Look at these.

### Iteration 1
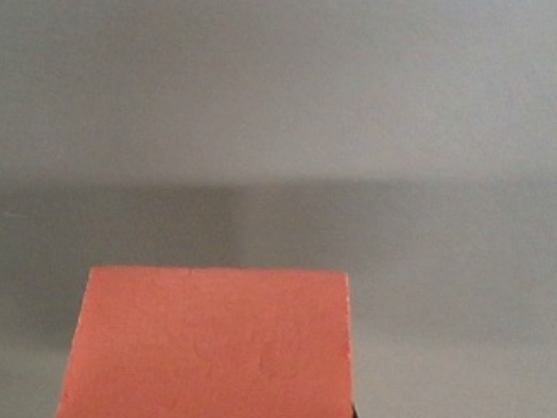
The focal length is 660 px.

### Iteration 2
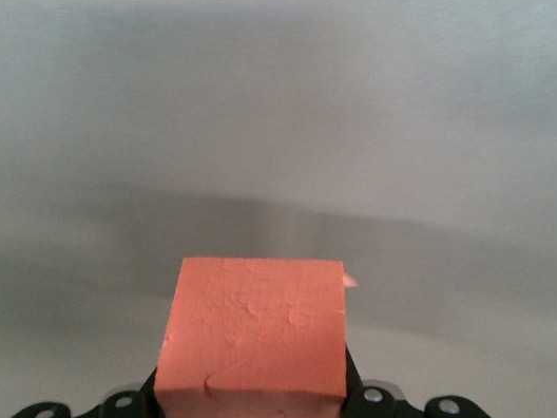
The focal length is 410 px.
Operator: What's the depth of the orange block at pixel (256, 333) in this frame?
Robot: roughly 14.1 centimetres
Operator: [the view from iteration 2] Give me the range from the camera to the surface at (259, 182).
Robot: roughly 23.7 centimetres
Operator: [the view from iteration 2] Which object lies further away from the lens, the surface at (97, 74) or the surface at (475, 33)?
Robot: the surface at (97, 74)
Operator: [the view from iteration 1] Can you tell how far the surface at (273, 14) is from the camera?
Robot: roughly 18.8 centimetres
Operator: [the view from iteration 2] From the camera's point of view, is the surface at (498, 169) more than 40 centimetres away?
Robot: no
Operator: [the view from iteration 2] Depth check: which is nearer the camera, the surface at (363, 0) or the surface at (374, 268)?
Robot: the surface at (363, 0)
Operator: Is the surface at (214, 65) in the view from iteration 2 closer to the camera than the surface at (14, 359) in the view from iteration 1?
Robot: yes
